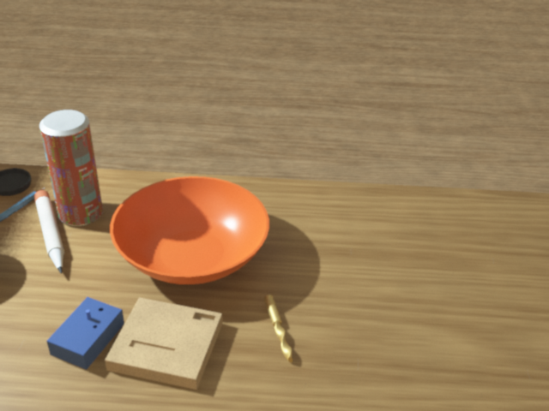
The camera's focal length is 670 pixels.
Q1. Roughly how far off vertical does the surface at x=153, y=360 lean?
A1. 90°.

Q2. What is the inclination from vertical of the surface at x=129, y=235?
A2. 42°.

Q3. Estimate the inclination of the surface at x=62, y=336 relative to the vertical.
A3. 90°.

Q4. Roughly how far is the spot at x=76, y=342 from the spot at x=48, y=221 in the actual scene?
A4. 20 cm.

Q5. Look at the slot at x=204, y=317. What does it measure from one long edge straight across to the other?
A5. 1 cm.

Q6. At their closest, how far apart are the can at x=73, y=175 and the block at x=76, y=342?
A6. 14 cm.

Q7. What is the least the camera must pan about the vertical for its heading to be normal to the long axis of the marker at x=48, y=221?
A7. 67°.

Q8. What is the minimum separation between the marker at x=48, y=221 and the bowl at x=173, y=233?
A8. 7 cm.

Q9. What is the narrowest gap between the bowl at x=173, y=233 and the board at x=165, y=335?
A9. 2 cm.

